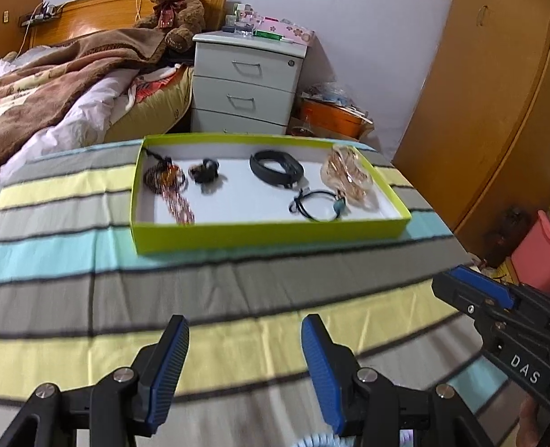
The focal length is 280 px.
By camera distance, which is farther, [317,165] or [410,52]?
[410,52]

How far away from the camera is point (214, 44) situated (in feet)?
2.638

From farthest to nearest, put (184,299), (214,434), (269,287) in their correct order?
(269,287) > (184,299) > (214,434)

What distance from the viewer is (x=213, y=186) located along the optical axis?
27.9 cm

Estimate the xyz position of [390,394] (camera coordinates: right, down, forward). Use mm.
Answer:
(36, 49, 65)

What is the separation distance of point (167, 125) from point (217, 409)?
0.928 meters

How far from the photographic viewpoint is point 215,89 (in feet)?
3.020

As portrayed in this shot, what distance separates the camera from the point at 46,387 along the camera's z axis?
0.169 ft

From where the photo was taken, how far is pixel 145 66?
0.785 metres

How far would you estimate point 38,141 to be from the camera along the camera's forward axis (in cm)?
36.7

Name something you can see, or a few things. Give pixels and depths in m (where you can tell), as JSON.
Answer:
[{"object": "wooden wardrobe", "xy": [509, 97]}, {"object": "pink bin", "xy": [545, 254]}, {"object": "brown blanket", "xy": [0, 119]}, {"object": "black cord hair tie", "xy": [318, 205]}, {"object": "lime-green tray", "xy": [270, 236], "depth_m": 0.228}, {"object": "black band", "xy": [277, 166]}]

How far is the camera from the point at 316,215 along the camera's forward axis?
0.923ft

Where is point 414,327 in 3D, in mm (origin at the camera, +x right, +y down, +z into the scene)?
(127, 88, 211)

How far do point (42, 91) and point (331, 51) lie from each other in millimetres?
1217

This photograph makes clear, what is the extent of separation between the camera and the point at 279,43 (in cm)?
88.9

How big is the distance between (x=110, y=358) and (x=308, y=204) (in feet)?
0.765

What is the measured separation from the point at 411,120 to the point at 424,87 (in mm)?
203
